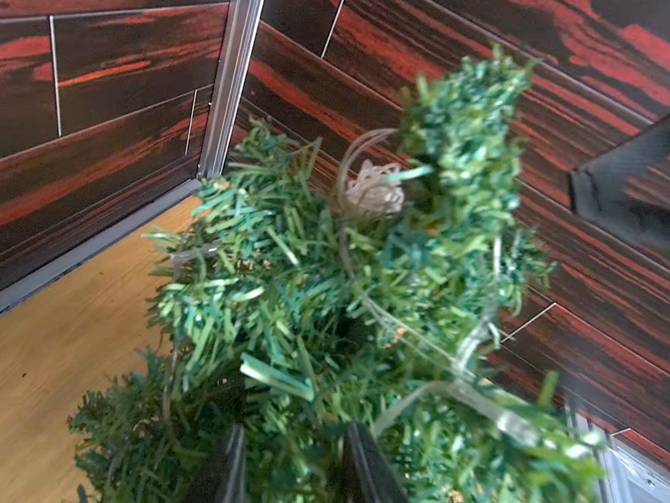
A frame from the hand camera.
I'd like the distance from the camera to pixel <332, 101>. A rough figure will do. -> approximately 52 cm
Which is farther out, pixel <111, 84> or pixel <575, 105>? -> pixel <575, 105>
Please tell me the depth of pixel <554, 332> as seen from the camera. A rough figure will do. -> approximately 58 cm
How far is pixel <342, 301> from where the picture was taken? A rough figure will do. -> approximately 13 cm
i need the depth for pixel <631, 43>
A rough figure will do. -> approximately 39 cm
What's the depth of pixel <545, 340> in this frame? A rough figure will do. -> approximately 59 cm
